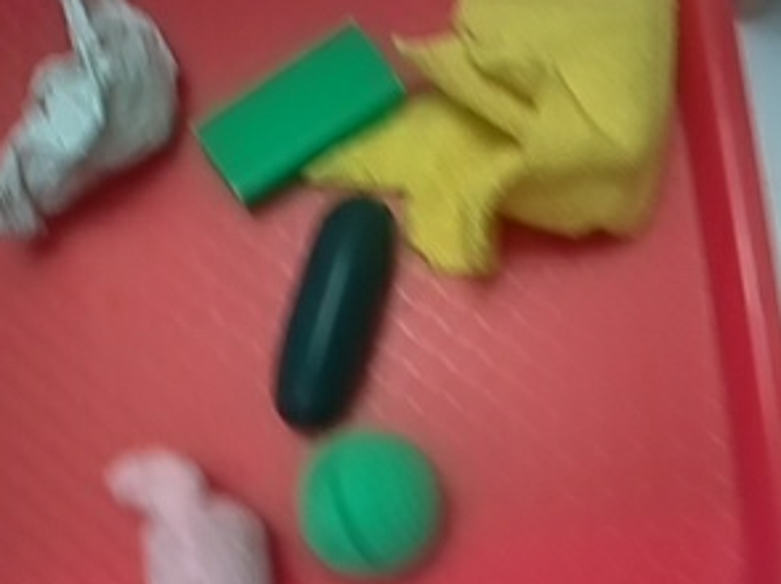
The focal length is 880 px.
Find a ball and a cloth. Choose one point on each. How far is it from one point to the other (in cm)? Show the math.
Ball: pixel (370, 503), depth ≈ 24.2 cm
Cloth: pixel (540, 123), depth ≈ 22.7 cm
Offset in the image plane ≈ 11.0 cm
Depth offset = 24.2 − 22.7 = 1.5 cm
Straight-line distance = √(offset in the image plane² + depth offset²) = √(11.0² + 1.5²) = 11.1 cm
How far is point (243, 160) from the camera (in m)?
0.27
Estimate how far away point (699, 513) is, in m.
0.27
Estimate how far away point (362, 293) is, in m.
0.26
